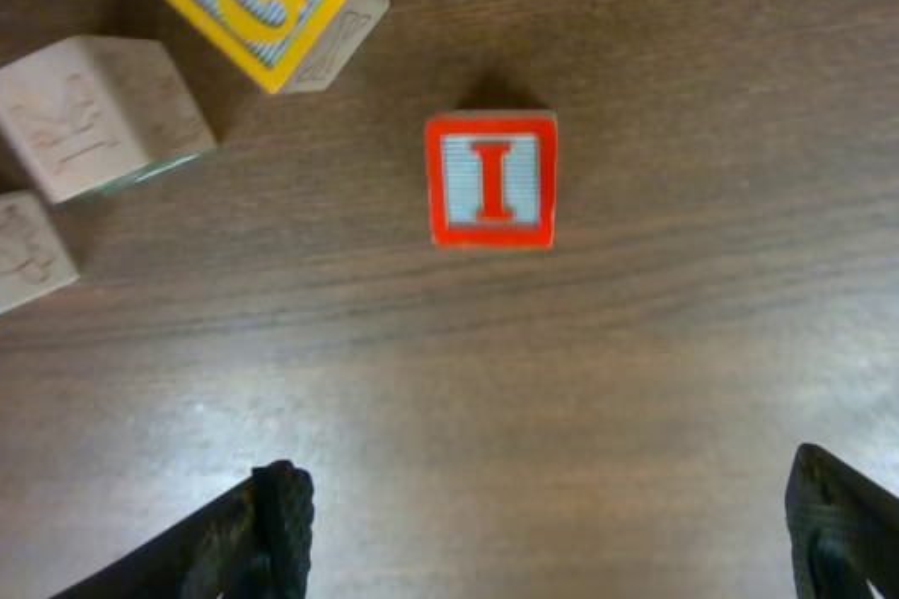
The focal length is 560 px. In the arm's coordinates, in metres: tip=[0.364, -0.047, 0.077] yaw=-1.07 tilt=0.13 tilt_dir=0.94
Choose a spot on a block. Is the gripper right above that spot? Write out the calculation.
Block: at (89, 103)
Going straight down, the gripper lands at: (544, 309)
Offset right in the image ≈ -0.105 m
Offset up in the image ≈ 0.061 m
Image right, in the arm's axes = (cos(yaw), sin(yaw)) = (cos(-1.07), sin(-1.07)) = (0.480, -0.877)
Image up, in the arm's axes = (-sin(yaw), cos(yaw)) = (0.877, 0.480)
Move = offset right × image right + offset up × image up = -0.105 × (0.480, -0.877) + 0.061 × (0.877, 0.480) = (0.003, 0.121) m
Goal = tip + move = (0.364, -0.047) + (0.003, 0.121) = (0.367, 0.074) m
Length of the move = √(0.003² + 0.121²) = 0.121 m
Lined up (within 0.02 m)? 0.121 ≥ 0.02, so no
